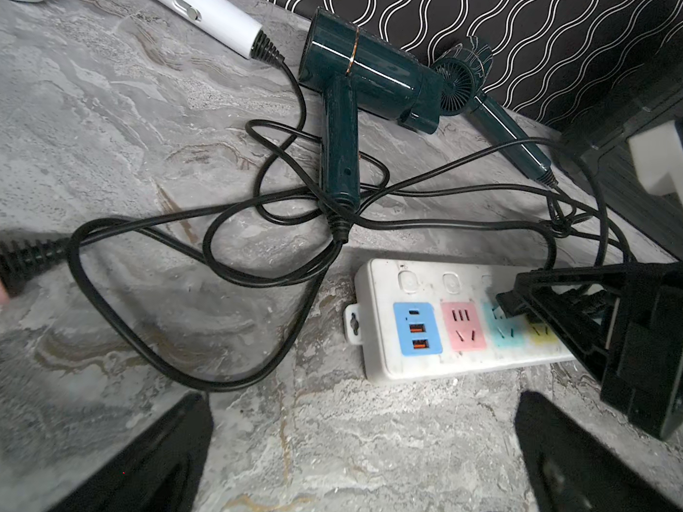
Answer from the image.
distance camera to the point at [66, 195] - 0.209 m
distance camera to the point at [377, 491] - 0.205 m
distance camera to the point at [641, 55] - 0.465 m
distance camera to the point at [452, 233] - 0.323 m
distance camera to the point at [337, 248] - 0.240 m
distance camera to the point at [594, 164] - 0.427 m
